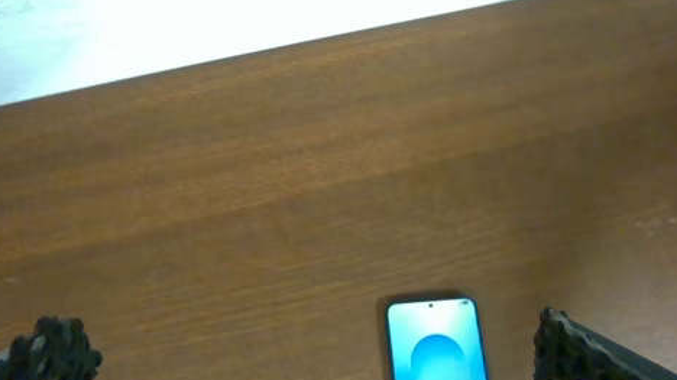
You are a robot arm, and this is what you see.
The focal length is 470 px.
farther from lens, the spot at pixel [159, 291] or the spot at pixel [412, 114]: The spot at pixel [412, 114].
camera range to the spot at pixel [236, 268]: 397 mm.
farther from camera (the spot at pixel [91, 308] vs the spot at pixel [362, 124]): The spot at pixel [362, 124].
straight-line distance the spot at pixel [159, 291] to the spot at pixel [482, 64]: 366 mm.
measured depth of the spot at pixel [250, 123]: 432 mm.
